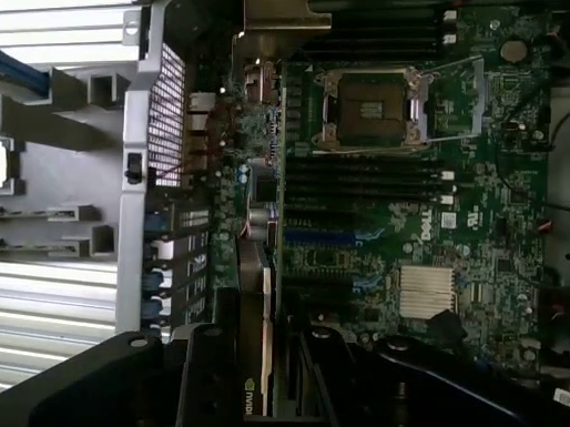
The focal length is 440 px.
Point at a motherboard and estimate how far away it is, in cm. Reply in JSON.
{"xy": [407, 163], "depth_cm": 37.6}
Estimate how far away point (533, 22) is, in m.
0.358
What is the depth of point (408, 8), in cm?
38.0
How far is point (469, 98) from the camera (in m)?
0.368
